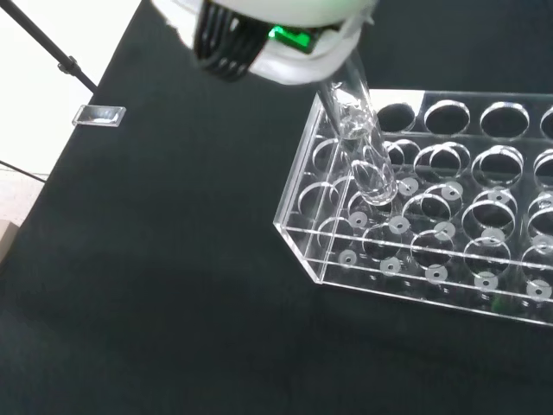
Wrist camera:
* **the spot at pixel <535, 308> observed depth (centimeters):** 25.4
* **measured distance the spot at pixel <64, 205> to the spot at pixel <224, 325> (centimeters):** 16.8
* **closer one (the spot at pixel <64, 205>, the spot at pixel <7, 379>):** spot at pixel <7, 379>
* **the spot at pixel <60, 334> depth (from camera) (centimeters):** 33.6
* **distance the spot at pixel <460, 113> to the spot at pixel <535, 308> (centimeters):** 12.4
* **the spot at pixel <224, 325> distance from viewpoint (centimeters):** 30.2
